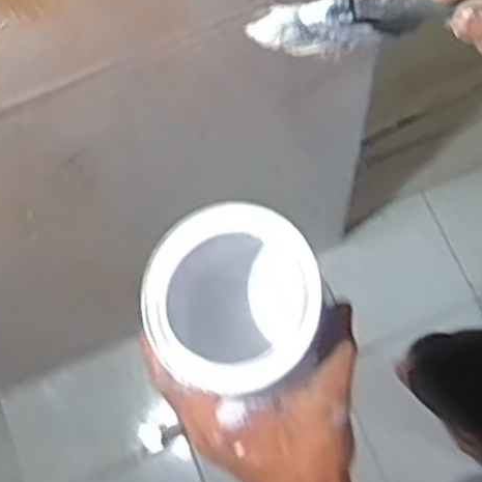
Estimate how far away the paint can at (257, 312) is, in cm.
49.8
